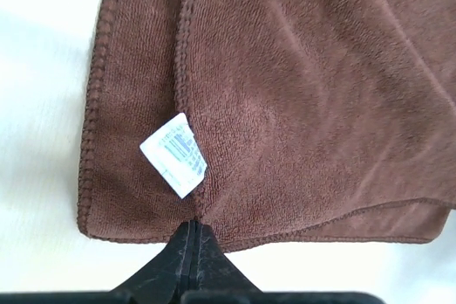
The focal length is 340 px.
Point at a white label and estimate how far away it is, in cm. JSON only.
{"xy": [171, 149], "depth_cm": 15.8}
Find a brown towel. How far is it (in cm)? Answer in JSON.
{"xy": [330, 96], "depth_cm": 19.2}
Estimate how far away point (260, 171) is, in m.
0.190
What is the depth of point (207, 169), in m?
0.169
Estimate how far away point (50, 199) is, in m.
0.160
